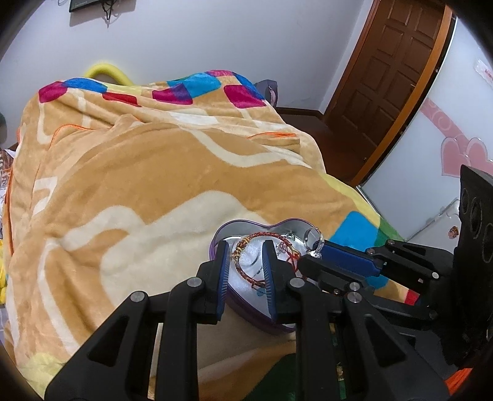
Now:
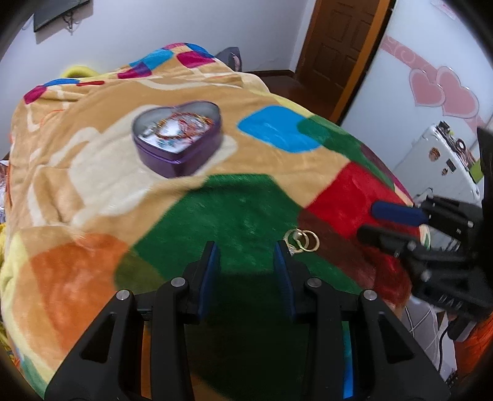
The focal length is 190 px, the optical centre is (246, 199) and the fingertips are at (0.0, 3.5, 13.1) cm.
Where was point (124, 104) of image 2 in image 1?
[179, 181]
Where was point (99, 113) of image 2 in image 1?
[141, 184]
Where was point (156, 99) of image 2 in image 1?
[225, 183]
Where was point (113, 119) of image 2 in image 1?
[164, 204]
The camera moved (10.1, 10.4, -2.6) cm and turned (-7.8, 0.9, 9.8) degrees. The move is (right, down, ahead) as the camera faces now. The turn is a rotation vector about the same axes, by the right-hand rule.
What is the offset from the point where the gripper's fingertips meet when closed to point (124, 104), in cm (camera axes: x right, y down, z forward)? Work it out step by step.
Match in image 1: (179, 181)
Lens distortion: too large to triangulate
Depth ≈ 20.6 cm
Right of the camera ≈ -17.7 cm
Down from the camera ≈ -13.6 cm
From the fingertips = (right, down, depth) - fingertips = (-17.7, -13.6, 20.6) - (0.0, 3.5, 13.1) = (-17.7, -17.1, 7.5) cm
Would the fingertips close on that exact spot? no
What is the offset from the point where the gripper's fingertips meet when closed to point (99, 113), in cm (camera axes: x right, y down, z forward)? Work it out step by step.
Match in image 1: (141, 184)
Lens distortion: too large to triangulate
Depth ≈ 18.9 cm
Right of the camera ≈ -21.0 cm
Down from the camera ≈ -12.3 cm
From the fingertips = (right, down, depth) - fingertips = (-21.0, -12.3, 18.9) - (0.0, 3.5, 13.1) = (-21.0, -15.8, 5.8) cm
Would the fingertips close on that exact spot? no
